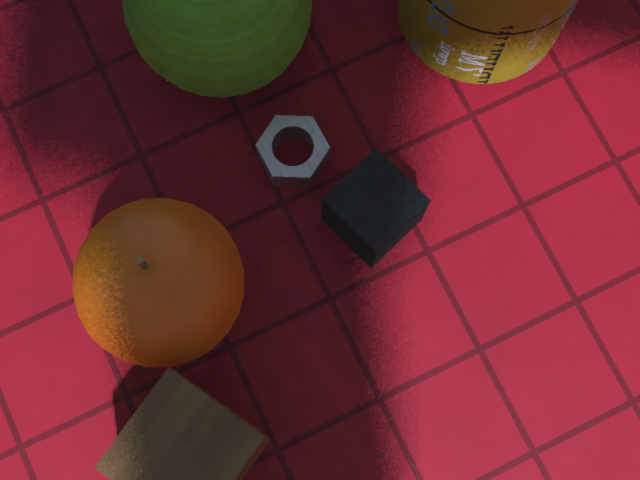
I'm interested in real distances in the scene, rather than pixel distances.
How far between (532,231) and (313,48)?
119 mm

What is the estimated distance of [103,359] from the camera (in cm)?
33.9

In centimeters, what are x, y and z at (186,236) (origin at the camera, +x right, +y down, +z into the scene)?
(-4.5, -0.1, 29.7)

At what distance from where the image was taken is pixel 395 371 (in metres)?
0.34

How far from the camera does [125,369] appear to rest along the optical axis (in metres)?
0.34

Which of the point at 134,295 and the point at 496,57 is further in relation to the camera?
the point at 496,57

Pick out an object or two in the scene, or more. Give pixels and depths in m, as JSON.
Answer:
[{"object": "block", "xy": [373, 207], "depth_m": 0.324}]

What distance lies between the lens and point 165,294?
290 mm

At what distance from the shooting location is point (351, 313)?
13.55 inches

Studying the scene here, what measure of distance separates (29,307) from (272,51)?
0.14 m

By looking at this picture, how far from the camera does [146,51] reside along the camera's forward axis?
12.79 inches

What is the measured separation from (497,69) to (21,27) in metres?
0.20

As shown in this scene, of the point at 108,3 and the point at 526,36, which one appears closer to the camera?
the point at 526,36

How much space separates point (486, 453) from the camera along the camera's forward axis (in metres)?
0.33

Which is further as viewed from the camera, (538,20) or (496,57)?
(496,57)

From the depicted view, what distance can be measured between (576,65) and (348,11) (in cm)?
9.9

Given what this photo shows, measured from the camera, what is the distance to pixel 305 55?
0.37 metres

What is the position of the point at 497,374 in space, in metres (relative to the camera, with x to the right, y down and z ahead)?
(0.069, 0.052, 0.339)
